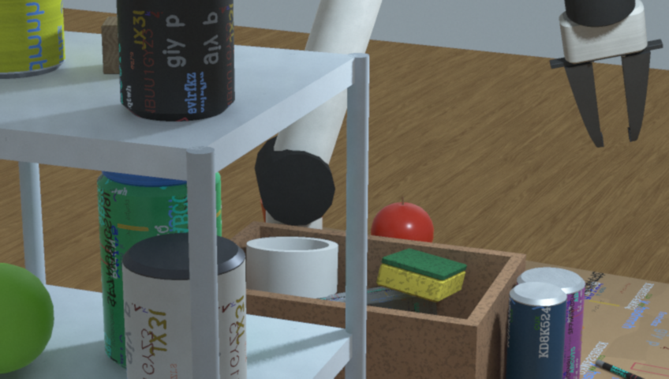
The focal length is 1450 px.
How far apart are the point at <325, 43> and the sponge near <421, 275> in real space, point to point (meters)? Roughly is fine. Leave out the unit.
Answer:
0.3
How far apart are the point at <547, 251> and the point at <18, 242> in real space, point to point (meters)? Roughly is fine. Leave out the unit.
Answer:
1.4
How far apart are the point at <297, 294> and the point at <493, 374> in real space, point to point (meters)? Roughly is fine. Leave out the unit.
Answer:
0.2
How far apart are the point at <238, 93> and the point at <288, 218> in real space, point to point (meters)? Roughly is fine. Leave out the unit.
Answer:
0.7
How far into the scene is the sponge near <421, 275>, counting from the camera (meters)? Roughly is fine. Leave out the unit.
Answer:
1.4
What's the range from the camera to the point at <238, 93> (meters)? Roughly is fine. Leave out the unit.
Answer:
0.9
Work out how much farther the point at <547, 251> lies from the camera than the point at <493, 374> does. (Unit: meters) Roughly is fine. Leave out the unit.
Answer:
2.5
